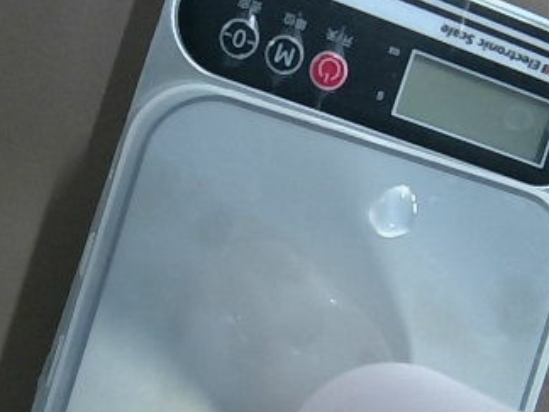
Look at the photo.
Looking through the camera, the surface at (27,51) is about 23.8 cm away.
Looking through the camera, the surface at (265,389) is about 23.5 cm away.
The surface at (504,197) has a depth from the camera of 24.3 cm.
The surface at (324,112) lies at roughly 24.1 cm from the camera.
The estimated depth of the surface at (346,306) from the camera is 23.6 cm.
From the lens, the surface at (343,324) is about 23.7 cm away.
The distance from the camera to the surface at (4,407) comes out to 25.0 cm.
